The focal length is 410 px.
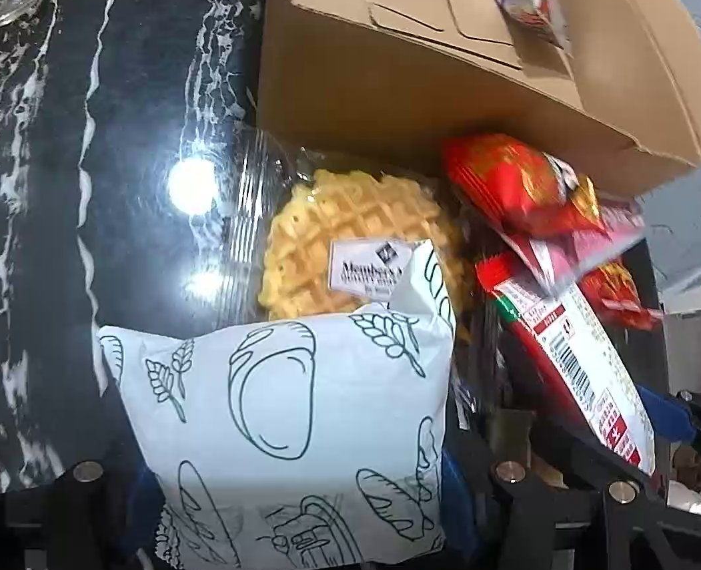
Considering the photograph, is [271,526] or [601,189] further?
[601,189]

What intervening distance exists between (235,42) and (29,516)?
0.695 ft

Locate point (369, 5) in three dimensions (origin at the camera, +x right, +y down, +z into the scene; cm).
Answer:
(1.7, -16.5, 20.2)

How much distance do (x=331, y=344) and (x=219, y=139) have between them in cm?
12.6

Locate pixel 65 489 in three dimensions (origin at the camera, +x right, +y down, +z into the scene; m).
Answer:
(-0.055, 0.042, 0.059)

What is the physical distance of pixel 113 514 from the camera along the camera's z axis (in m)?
0.060

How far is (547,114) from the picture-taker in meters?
0.125

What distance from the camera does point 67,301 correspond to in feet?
0.440

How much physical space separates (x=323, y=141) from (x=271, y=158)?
0.023 meters

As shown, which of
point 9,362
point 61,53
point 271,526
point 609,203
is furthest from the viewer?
point 609,203

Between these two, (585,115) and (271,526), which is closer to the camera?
(271,526)

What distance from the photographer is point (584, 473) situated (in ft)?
0.339

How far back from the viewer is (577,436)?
117mm

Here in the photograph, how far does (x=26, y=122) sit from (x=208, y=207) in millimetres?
105

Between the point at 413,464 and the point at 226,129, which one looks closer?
the point at 413,464

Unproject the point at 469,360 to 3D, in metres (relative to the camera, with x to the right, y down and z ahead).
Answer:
(0.049, 0.030, 0.160)

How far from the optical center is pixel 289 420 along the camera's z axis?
0.244ft

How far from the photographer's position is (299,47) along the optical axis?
0.104m

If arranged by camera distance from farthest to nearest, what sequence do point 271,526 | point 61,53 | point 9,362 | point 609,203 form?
point 609,203, point 61,53, point 9,362, point 271,526

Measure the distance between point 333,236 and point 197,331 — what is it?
2.51 inches

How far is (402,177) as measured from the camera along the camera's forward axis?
161 mm

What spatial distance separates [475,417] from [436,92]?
0.124 m

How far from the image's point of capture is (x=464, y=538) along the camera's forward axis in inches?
2.69
